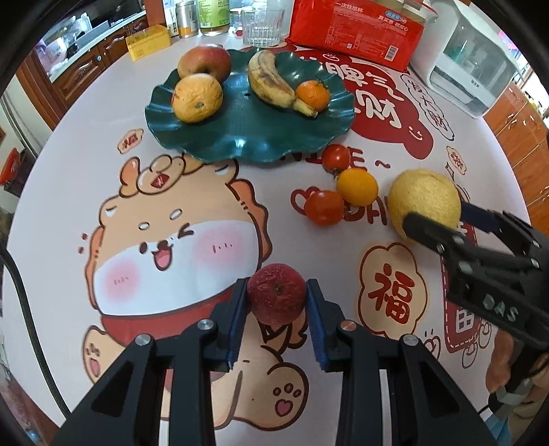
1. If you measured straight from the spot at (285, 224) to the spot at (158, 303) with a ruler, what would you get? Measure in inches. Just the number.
4.7
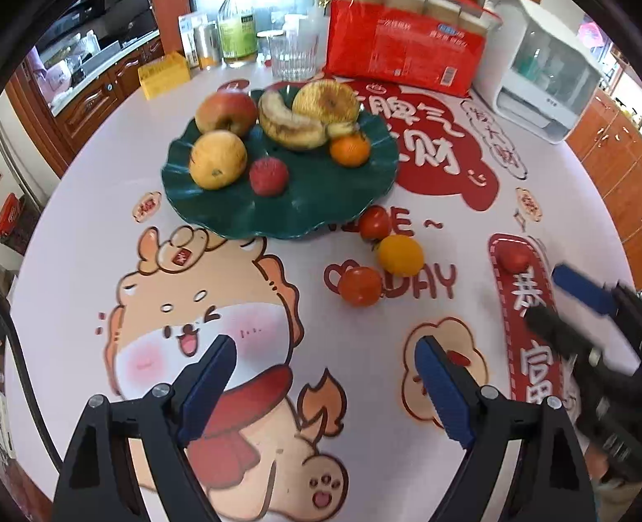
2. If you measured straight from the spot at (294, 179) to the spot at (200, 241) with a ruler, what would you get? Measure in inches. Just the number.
4.0
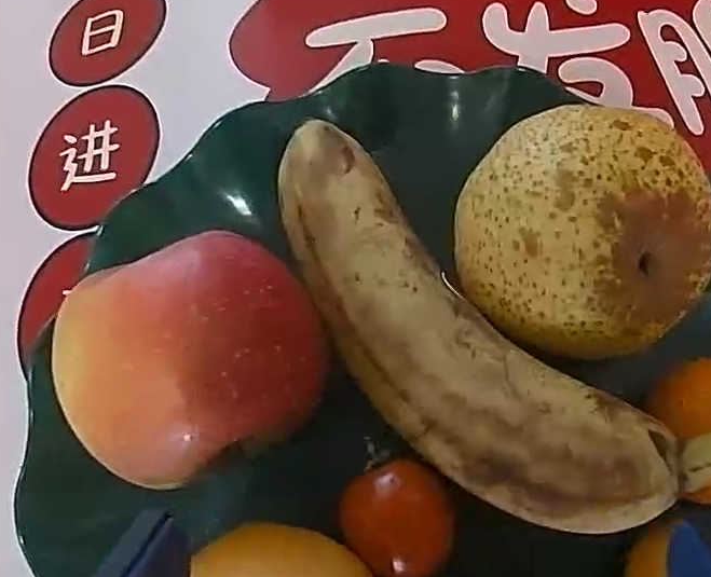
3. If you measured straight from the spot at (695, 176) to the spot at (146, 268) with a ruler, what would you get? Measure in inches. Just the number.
5.2
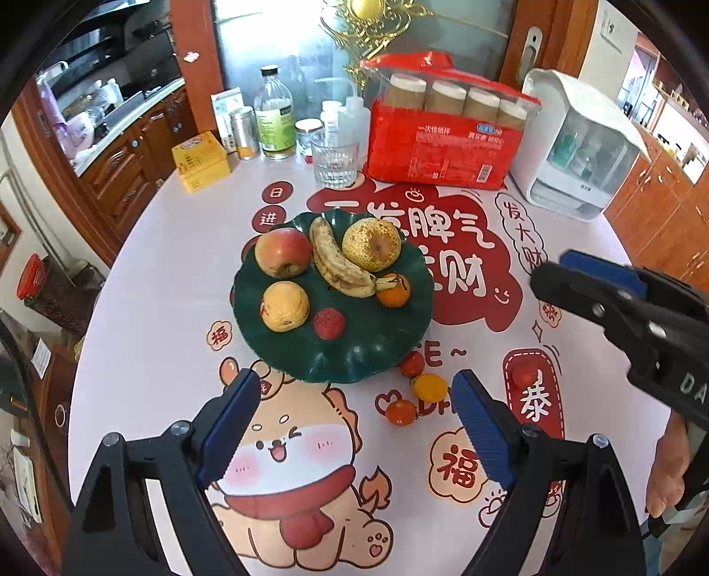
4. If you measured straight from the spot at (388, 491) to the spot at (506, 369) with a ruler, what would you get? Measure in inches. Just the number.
8.0
